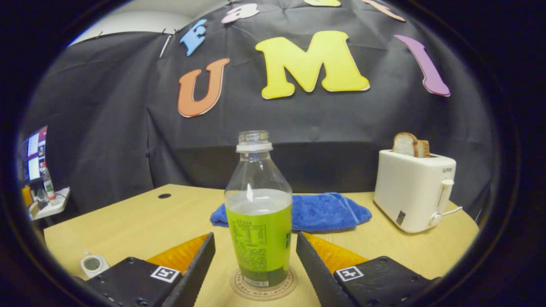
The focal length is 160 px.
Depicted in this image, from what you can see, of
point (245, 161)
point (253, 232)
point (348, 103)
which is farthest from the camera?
point (348, 103)

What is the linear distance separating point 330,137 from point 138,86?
3.627 feet

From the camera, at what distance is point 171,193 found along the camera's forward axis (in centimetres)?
56.0

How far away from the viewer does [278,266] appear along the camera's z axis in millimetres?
126

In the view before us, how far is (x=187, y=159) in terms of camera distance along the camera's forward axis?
647 millimetres

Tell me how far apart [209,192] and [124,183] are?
0.507 m

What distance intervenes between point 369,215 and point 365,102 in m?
0.348

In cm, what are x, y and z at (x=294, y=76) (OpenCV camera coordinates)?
(7.6, -29.2, 47.5)

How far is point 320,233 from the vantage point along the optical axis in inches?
11.05

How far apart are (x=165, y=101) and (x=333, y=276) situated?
1021mm

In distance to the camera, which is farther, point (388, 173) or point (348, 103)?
point (348, 103)

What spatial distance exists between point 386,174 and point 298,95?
1.176 ft

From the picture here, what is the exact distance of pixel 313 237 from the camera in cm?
12.2

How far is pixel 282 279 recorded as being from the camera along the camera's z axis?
0.442ft

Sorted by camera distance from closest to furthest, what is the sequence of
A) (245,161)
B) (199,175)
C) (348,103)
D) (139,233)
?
1. (245,161)
2. (139,233)
3. (348,103)
4. (199,175)

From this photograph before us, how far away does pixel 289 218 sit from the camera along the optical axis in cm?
13.0

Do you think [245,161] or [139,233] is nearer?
[245,161]

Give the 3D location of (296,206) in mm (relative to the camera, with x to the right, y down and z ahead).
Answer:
(59, 146, 371)

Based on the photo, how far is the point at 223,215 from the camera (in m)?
0.326

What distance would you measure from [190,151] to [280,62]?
0.552m

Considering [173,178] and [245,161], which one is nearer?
[245,161]

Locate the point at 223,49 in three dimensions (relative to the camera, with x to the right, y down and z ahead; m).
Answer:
(-0.213, -0.576, 0.587)

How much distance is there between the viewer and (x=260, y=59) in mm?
516
